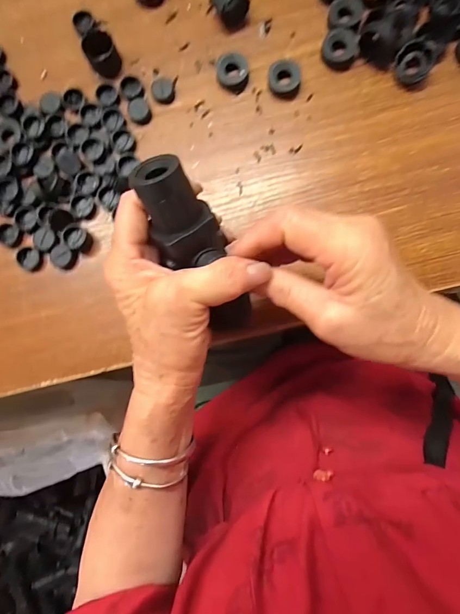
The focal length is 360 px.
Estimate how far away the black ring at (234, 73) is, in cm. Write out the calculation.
Edges: (232, 52), (232, 93)
Physical size ≈ 3.7 cm
Size in the image = 93 − 52 = 41 px
Distance = focal length × physical size / size in the image = 360 × 3.7 / 41 = 32.5 cm
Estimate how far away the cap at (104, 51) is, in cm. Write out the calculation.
Edges: (90, 30), (114, 78)
Physical size ≈ 4.9 cm
Size in the image = √((114 − 90)² + (78 − 30)²) = 54 px
Distance = focal length × physical size / size in the image = 360 × 4.9 / 54 = 32.7 cm
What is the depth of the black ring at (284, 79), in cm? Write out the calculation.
Edges: (285, 59), (285, 99)
Physical size ≈ 3.6 cm
Size in the image = 99 − 59 = 40 px
Distance = focal length × physical size / size in the image = 360 × 3.6 / 40 = 32.4 cm
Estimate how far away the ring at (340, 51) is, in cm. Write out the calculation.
Edges: (339, 27), (339, 71)
Physical size ≈ 3.8 cm
Size in the image = 71 − 27 = 44 px
Distance = focal length × physical size / size in the image = 360 × 3.8 / 44 = 31.1 cm
